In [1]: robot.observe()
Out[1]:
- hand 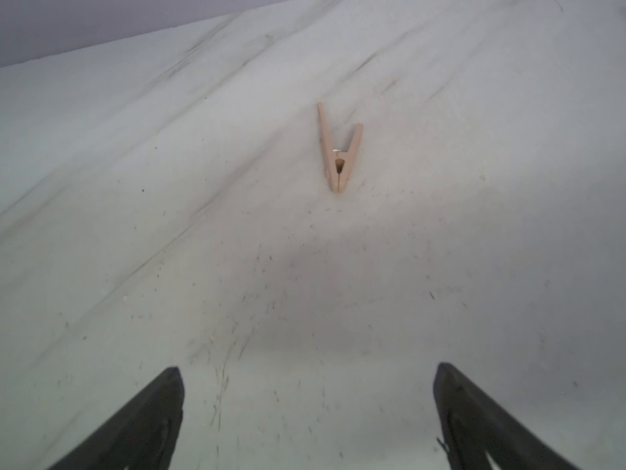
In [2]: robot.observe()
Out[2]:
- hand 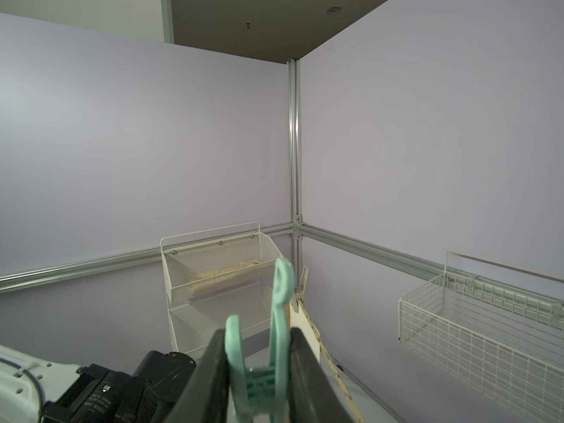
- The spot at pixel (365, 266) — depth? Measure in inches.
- Around 27.2in.
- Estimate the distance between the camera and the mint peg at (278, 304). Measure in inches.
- Around 3.7in.
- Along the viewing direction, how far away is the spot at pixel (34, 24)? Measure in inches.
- Around 17.3in.
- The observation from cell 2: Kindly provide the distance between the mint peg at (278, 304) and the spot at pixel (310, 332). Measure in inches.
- Around 7.9in.
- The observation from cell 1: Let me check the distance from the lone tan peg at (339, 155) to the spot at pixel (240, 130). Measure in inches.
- Around 3.7in.
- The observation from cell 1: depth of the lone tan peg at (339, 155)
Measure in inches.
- Around 8.0in.
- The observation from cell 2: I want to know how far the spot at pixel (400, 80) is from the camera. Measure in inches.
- Around 21.6in.
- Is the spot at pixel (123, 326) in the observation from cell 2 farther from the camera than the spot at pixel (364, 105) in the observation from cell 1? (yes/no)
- Yes.
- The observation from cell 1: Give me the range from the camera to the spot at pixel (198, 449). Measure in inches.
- Around 6.0in.
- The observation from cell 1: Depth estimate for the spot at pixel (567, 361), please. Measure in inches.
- Around 6.4in.
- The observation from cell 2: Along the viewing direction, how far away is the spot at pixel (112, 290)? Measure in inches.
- Around 23.1in.
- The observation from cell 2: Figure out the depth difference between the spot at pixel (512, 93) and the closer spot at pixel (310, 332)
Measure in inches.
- Around 5.7in.
